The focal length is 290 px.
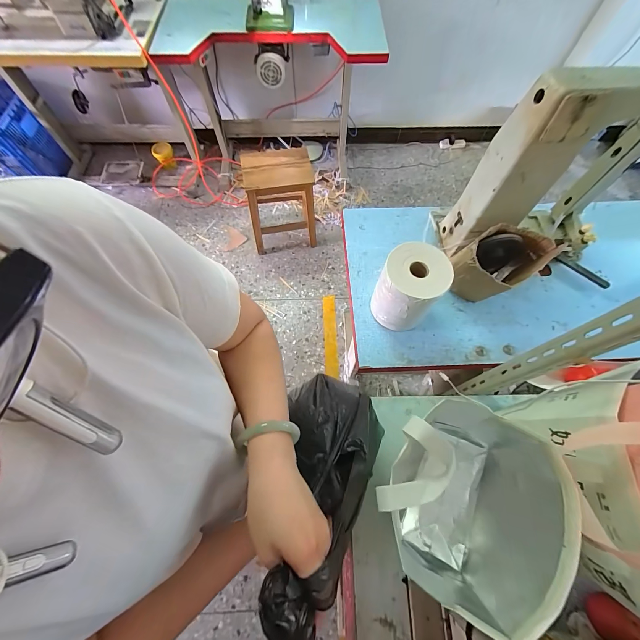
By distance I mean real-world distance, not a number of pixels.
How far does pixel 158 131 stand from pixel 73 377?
7.331 ft

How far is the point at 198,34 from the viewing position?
1280 millimetres

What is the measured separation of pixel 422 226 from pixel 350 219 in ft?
0.689

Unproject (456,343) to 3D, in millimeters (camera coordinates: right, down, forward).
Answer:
(328, 56, 704)

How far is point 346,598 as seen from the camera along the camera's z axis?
0.526m

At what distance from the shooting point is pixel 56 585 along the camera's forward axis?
17.4 centimetres

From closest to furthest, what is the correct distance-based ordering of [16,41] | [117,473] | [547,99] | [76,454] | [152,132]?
[76,454], [117,473], [547,99], [16,41], [152,132]

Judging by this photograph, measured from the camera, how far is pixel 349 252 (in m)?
0.820

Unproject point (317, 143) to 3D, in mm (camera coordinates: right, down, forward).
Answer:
(-21, -1271, 2102)

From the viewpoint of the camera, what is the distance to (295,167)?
137.8cm

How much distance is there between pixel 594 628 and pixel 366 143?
242.9cm

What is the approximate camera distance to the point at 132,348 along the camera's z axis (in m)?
0.208

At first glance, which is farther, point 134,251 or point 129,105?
point 129,105

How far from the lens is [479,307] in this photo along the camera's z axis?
0.747 metres

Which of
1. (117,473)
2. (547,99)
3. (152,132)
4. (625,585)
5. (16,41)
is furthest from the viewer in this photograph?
(152,132)

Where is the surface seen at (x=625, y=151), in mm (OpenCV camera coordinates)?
(652, -359, 623)

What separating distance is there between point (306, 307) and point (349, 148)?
1318 millimetres

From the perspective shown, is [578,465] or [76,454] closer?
[76,454]

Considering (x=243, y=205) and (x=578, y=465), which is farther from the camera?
(x=243, y=205)

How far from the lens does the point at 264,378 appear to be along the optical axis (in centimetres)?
35.4

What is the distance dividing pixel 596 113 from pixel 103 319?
0.749 metres

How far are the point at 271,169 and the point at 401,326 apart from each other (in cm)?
107.4

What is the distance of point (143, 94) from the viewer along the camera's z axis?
163.2 centimetres
